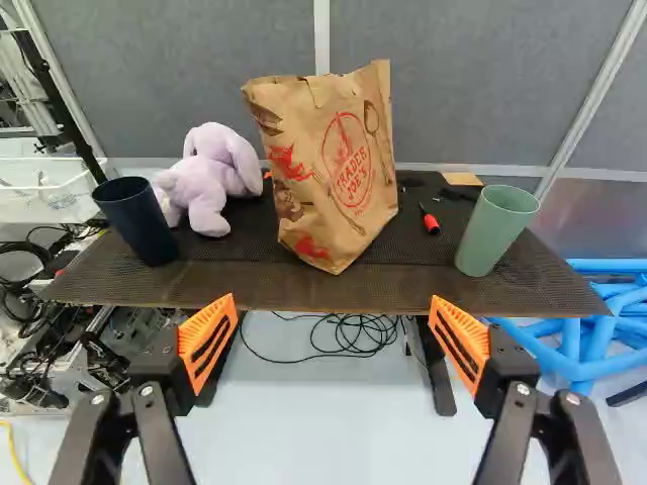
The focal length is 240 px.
The distance between the lens and point (561, 54) is 73.7cm.
From where the picture was taken, the dark counter at (403, 294) is about 46.8cm away.
In camera coordinates, the lilac plush toy at (208, 178) has a depth of 57.1cm.
